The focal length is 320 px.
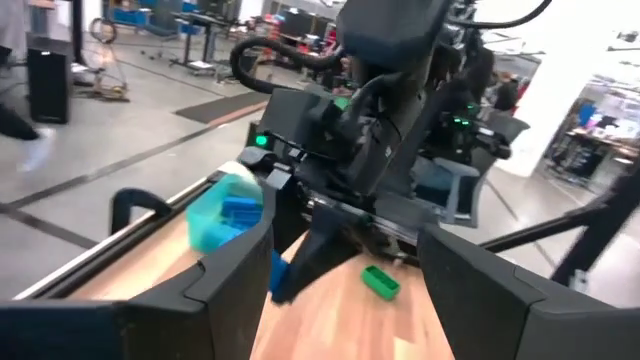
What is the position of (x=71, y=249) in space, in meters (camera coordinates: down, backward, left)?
(0.328, -1.576, 1.233)

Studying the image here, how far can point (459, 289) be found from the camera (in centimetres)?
8.1

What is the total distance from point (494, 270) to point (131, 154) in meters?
2.986

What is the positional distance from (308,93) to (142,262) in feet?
1.320

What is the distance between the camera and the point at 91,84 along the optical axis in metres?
3.635

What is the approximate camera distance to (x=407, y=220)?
0.207 metres

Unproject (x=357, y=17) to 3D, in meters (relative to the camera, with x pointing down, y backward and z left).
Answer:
(-0.099, -0.194, -0.021)

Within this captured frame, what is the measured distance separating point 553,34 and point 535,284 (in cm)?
543.3

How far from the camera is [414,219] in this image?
0.206 metres

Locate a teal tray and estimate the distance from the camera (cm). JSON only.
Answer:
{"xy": [205, 229], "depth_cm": 50.4}

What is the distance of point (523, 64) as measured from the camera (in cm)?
446.0

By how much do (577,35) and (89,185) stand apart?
18.184ft

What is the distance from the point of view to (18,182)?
6.298 feet

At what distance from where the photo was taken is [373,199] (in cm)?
22.3

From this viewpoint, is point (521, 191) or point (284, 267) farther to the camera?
point (521, 191)

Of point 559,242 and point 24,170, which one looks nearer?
point 24,170

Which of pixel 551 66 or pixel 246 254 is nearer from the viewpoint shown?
pixel 246 254

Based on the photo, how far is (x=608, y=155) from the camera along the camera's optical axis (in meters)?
4.918
